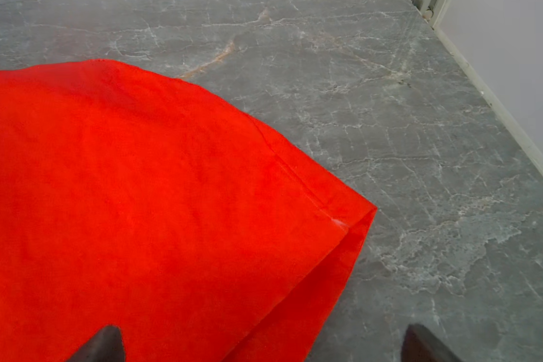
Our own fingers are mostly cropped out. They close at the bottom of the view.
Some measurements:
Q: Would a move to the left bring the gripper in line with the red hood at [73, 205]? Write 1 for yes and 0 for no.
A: 1
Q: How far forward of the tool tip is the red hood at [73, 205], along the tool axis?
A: About 73mm.
